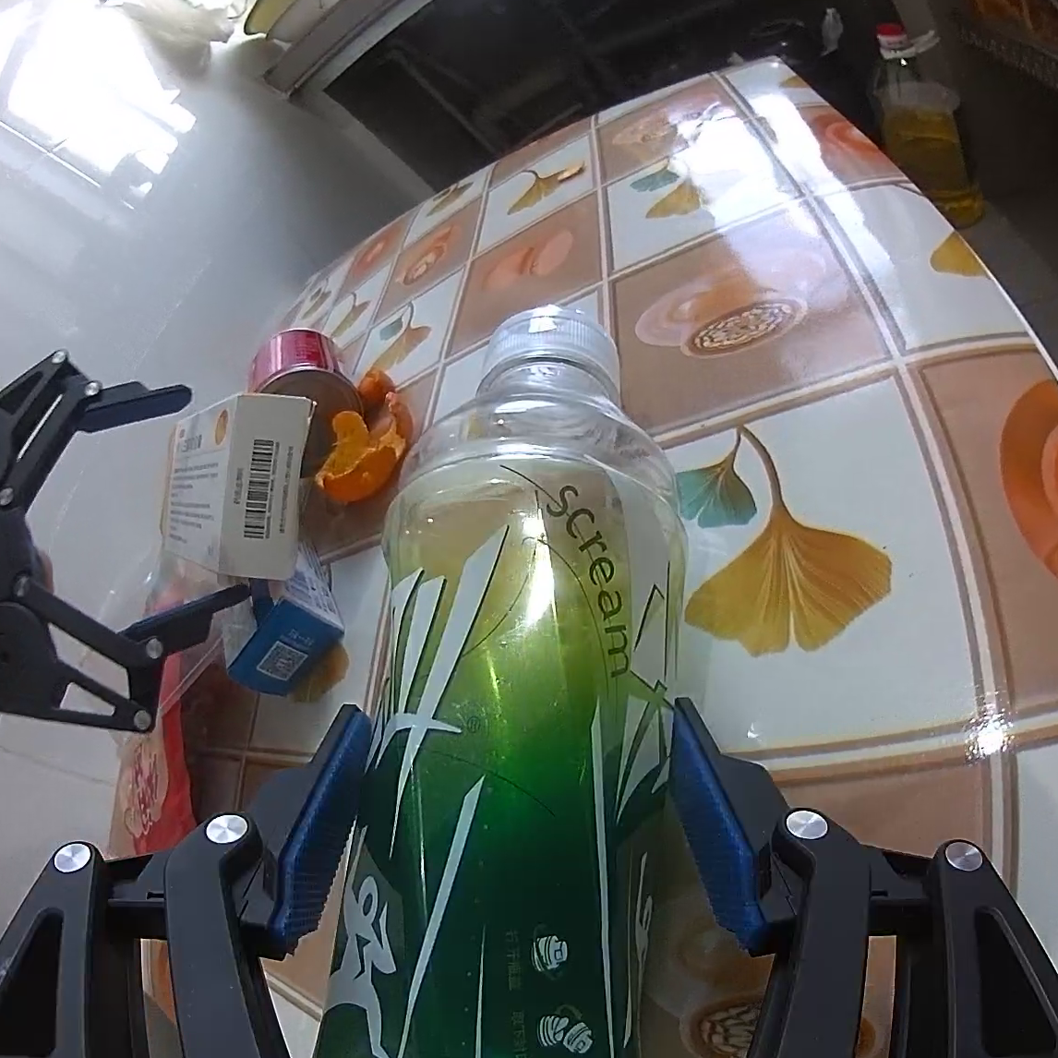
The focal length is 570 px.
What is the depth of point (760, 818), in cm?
7.7
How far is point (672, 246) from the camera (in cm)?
21.0
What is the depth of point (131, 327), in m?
0.475
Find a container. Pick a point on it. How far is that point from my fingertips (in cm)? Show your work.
Where the fingertips would meet: at (528, 734), depth ~ 12.9 cm
Container: at (478, 1034), depth ~ 6.3 cm
Forward = object depth - fingertip depth = 6.3 - 12.9 = -6.6 cm
Right of the fingertips ~ -0.8 cm
Down from the fingertips ~ 3.1 cm
Total distance = sqrt(forward**2 + right**2 + down**2) = sqrt((-6.6)**2 + (-0.8)**2 + 3.1**2) = 7.3 cm
